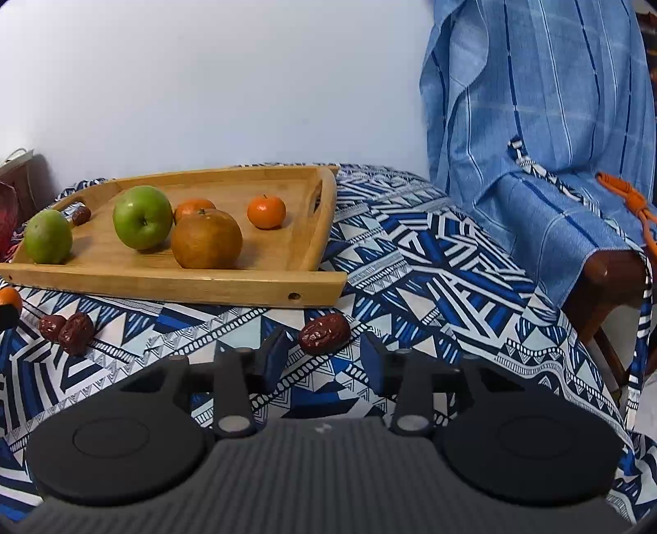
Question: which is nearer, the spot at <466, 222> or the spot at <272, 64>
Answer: The spot at <466, 222> is nearer the lens.

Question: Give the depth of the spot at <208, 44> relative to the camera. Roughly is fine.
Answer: Estimated at 445 mm.

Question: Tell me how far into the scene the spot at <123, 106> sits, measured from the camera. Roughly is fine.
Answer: It's 483 mm away.

